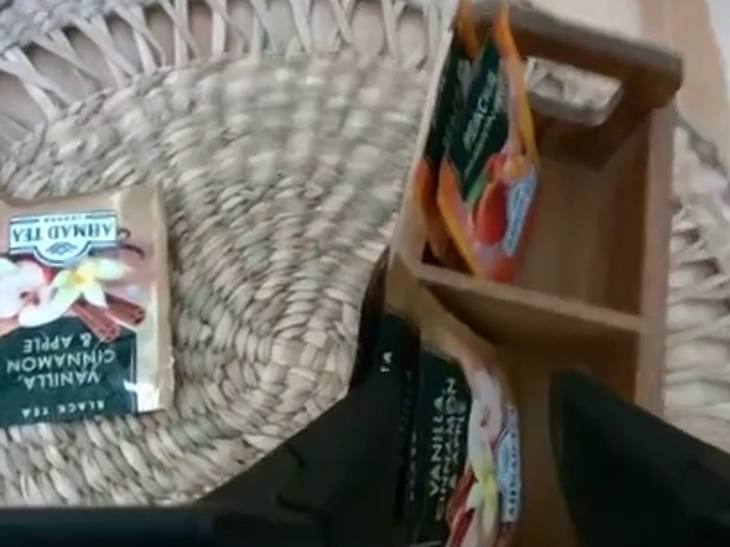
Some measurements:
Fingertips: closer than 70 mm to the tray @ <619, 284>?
Nope

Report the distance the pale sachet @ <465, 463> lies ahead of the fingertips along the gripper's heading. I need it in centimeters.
2.3 cm

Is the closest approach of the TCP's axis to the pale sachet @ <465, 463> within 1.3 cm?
Nope

